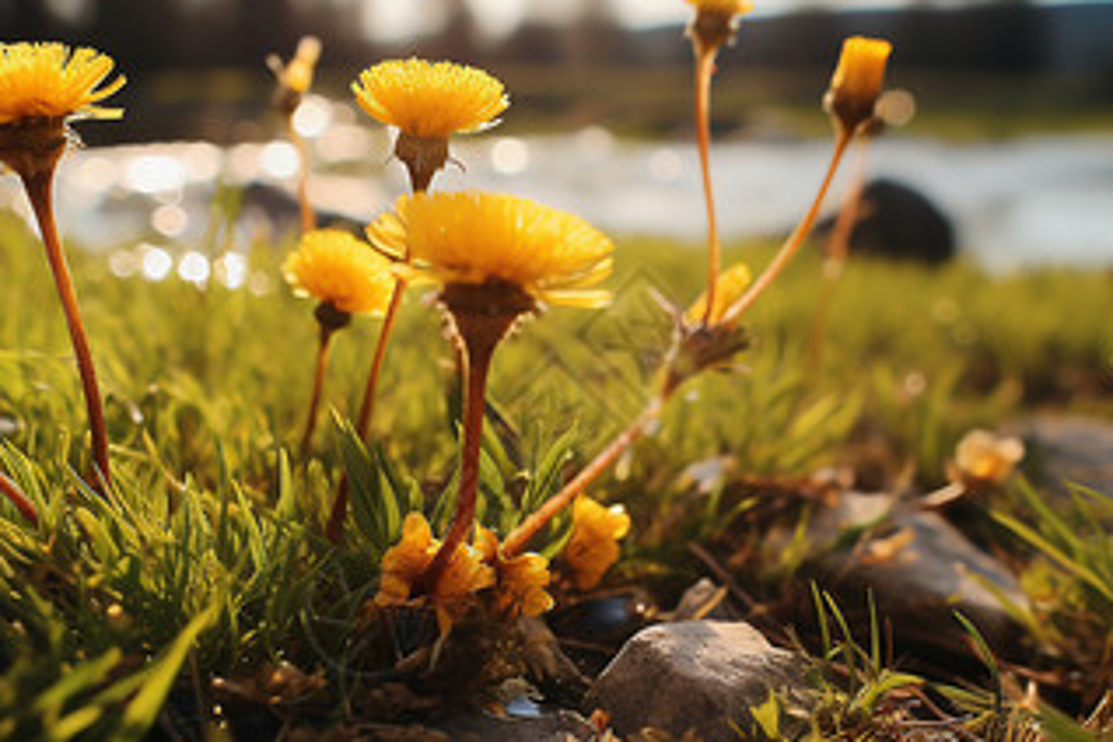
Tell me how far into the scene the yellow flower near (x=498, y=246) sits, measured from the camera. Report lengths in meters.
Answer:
0.172 meters
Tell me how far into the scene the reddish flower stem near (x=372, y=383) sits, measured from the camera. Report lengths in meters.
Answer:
0.220 meters
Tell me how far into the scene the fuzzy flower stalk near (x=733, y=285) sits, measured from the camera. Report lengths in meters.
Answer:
0.217 meters
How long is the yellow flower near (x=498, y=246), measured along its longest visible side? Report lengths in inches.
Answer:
1.1 inches
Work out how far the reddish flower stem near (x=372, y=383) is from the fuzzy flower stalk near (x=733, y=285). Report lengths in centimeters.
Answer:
5.7 centimeters
